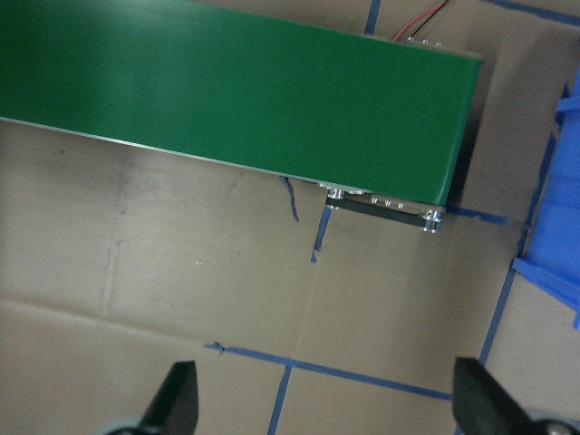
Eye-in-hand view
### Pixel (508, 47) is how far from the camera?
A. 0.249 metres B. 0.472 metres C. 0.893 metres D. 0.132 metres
B.

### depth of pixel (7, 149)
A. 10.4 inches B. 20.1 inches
B.

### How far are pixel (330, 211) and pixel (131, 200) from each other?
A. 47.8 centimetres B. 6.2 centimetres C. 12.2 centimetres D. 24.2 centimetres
D.

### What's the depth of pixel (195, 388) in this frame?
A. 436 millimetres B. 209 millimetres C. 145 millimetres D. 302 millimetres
C.

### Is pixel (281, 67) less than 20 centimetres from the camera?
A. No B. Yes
A.

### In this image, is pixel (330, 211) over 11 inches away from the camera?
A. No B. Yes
B.

